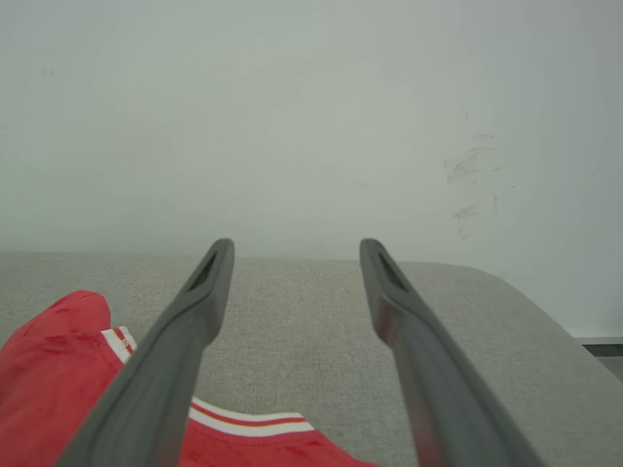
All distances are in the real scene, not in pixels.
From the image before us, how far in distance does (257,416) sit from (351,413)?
2.77 inches

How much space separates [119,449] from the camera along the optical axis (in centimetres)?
5.2

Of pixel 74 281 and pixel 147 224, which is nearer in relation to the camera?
pixel 74 281

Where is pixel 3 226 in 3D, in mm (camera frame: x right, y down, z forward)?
(-633, -14, 594)

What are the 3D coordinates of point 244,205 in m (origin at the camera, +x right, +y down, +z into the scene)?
(-0.130, -0.054, 0.606)

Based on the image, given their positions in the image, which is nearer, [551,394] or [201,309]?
[201,309]

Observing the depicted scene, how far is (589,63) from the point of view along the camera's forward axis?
539 millimetres

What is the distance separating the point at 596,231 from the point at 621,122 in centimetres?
21.9

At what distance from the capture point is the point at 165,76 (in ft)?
1.669

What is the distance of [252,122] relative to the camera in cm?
54.6

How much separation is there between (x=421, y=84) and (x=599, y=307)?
68.7cm

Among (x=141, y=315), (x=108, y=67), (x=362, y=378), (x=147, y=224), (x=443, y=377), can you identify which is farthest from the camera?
(x=147, y=224)

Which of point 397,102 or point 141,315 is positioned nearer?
point 141,315

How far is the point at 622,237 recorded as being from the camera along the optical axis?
2.237 feet

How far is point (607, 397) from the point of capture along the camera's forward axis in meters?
0.279

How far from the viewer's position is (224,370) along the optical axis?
0.849 ft

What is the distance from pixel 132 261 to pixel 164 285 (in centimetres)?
9.8

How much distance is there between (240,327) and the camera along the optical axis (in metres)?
0.306

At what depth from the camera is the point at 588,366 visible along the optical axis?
312 millimetres

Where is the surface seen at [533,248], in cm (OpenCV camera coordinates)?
(46.5, 3.0, 67.9)

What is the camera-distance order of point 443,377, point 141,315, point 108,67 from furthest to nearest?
point 108,67, point 141,315, point 443,377

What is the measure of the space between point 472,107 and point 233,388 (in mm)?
577

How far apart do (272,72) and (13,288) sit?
0.470 meters
